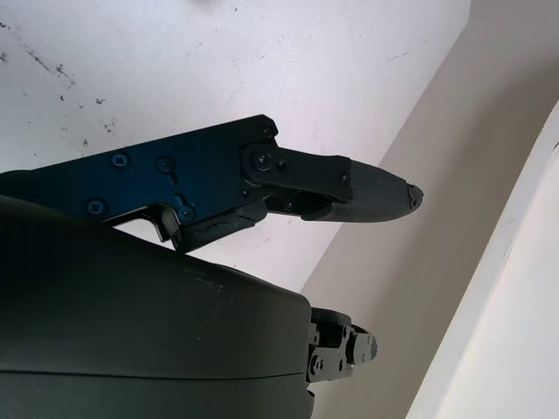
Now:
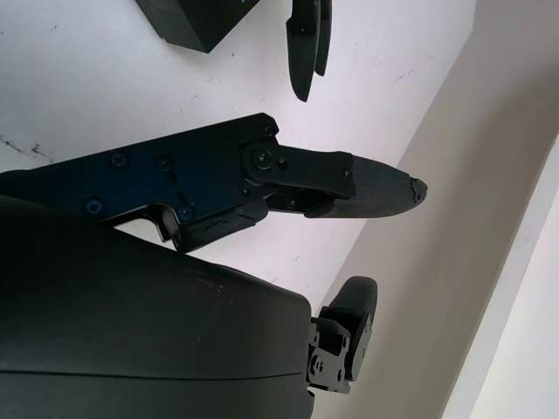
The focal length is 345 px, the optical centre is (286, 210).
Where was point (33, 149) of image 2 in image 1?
[55, 69]
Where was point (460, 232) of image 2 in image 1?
[450, 219]
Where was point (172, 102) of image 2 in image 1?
[179, 46]
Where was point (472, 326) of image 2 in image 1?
[456, 307]
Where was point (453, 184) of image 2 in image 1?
[445, 173]
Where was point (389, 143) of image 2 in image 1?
[383, 123]
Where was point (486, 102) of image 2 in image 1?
[480, 95]
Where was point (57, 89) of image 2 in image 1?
[78, 16]
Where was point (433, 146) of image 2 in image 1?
[427, 133]
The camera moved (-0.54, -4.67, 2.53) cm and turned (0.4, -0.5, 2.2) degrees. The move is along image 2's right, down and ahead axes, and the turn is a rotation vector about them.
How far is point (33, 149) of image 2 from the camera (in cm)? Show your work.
In image 1: (55, 69)
Lens distortion: small
Without the rotation = (55, 69) rotated by (-0.4, 0.5, -2.2) degrees = (55, 81)
Shift in y = 81 - 149 = -68 px
Pixels from centre = 81 - 210 = -129 px
Depth = (focal length * move down - pixels from centre * move ahead) / shift = (345 * (-4.67) - (-129) * 2.53) / (-68) = (-1611.15 - (-326.37)) / (-68) = -1284.78 / (-68) = 18.9 cm
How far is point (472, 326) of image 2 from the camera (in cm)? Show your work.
In image 1: (456, 307)
Lens distortion: small
Without the rotation = (456, 307) rotated by (-0.4, 0.5, -2.2) degrees = (464, 303)
Shift in y = 303 - 326 = -23 px
Pixels from centre = 303 - 210 = 93 px
Depth = (focal length * move down - pixels from centre * move ahead) / shift = (345 * (-4.67) - 93 * 2.53) / (-23) = (-1611.15 - 235.29) / (-23) = -1846.44 / (-23) = 80.3 cm
